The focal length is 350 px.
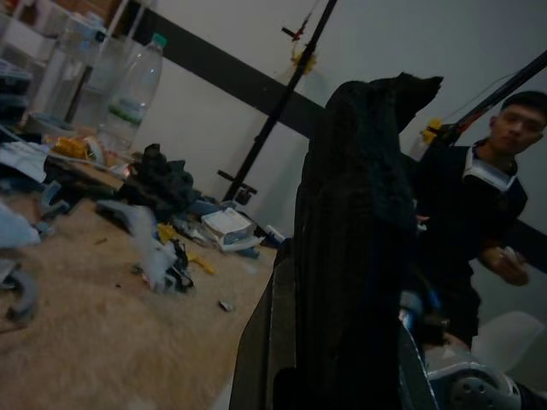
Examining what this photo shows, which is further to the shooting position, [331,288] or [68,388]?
[68,388]

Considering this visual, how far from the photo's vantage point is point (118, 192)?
0.522 m

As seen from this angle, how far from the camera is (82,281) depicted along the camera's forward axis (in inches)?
11.97

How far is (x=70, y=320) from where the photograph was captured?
0.253 m

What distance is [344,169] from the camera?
2.64 inches

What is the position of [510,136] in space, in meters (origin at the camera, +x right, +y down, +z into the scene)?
(0.695, -0.208, 1.024)

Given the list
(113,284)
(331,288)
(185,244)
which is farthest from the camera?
(185,244)

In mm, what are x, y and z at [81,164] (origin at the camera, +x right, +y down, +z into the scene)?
(-301, -64, 531)

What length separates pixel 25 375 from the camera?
19.8 centimetres

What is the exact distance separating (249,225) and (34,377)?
46.3 centimetres

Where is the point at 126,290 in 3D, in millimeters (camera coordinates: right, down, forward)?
(-142, 80, 326)

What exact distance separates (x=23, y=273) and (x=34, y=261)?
3.2 cm

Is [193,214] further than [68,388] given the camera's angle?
Yes

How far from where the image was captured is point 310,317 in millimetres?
64

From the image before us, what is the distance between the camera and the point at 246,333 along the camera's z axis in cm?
7.6

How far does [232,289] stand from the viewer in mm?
464

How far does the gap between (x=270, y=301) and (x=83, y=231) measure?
0.380 m

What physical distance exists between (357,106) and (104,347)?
256mm

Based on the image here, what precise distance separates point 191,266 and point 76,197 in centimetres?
17.3

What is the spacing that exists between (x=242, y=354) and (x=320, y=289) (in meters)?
0.024

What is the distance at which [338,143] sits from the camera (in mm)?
74

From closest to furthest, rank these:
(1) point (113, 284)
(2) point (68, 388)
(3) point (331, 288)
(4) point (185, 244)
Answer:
(3) point (331, 288) < (2) point (68, 388) < (1) point (113, 284) < (4) point (185, 244)

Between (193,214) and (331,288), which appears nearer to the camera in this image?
(331,288)
